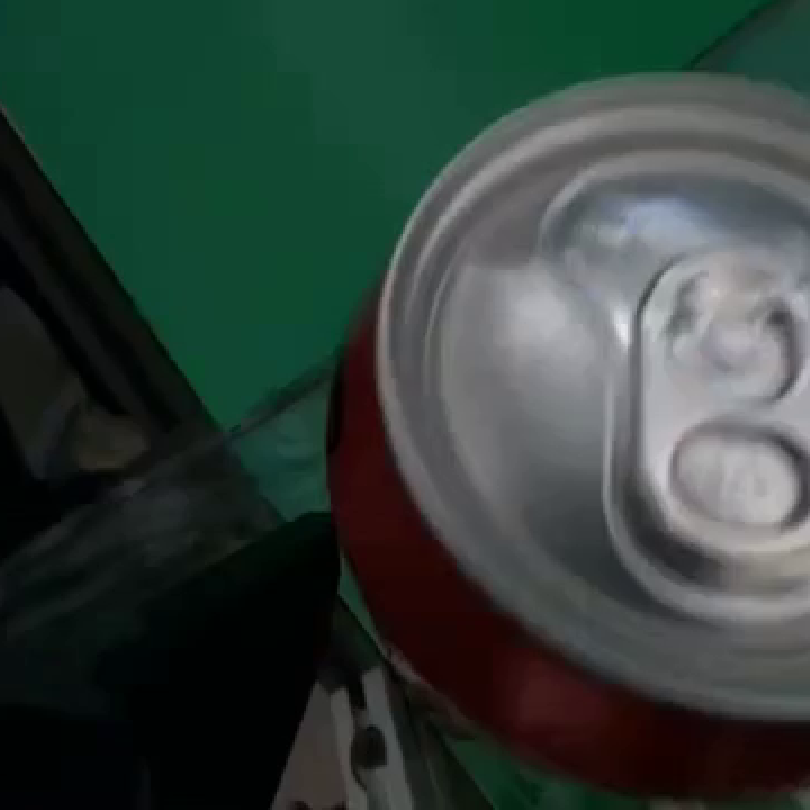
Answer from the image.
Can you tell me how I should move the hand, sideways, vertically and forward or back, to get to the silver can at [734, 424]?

right: 1.3 cm, then up: 2.9 cm, then back: 2.8 cm

